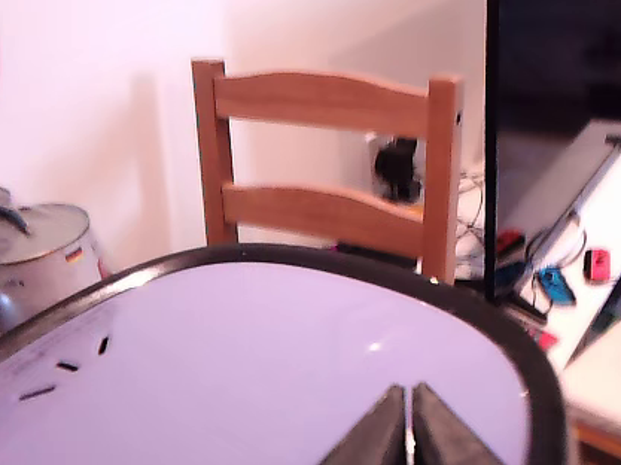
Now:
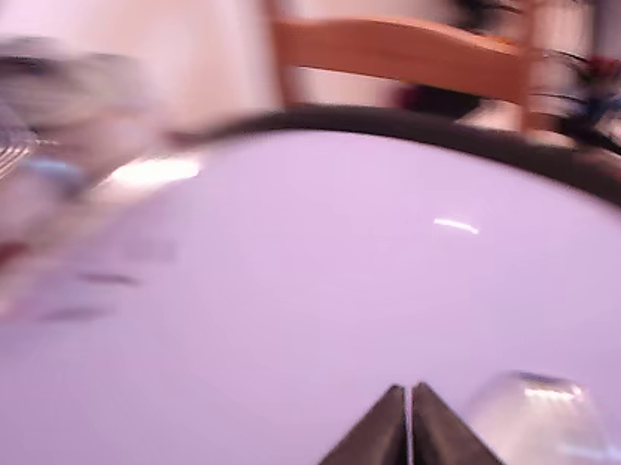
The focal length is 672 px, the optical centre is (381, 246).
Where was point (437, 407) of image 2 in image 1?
on the gripper
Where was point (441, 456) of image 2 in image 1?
on the gripper
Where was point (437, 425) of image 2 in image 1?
on the gripper
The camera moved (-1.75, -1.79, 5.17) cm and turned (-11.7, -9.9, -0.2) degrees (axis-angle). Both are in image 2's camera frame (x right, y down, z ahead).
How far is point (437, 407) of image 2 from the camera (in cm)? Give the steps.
Same point in image 1: it moves with the camera, so can't triangulate
Depth by eye ≈ 11.8 cm
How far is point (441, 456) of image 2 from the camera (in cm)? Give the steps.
Same point in image 1: it moves with the camera, so can't triangulate
Depth by eye ≈ 10.0 cm
